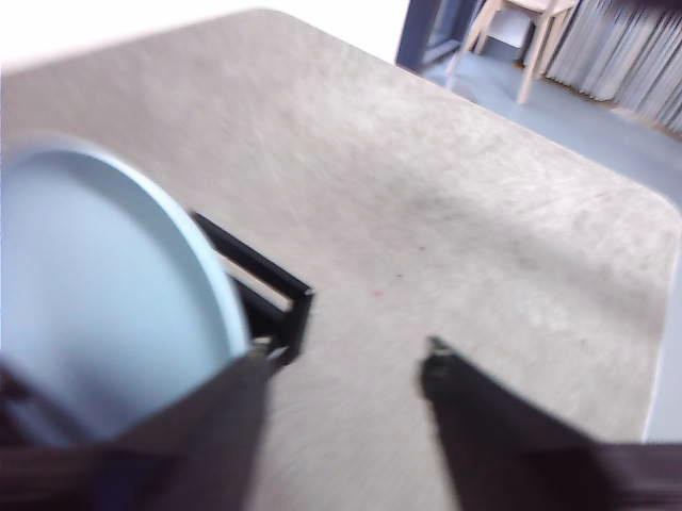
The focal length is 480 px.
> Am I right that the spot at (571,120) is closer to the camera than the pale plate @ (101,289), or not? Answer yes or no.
No
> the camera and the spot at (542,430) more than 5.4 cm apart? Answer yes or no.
Yes
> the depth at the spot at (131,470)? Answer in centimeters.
6.2 cm
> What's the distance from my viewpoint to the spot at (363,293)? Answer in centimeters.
44.6 cm
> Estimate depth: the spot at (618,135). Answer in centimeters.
248.7 cm
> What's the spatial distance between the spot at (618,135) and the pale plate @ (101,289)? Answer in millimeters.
2757 mm
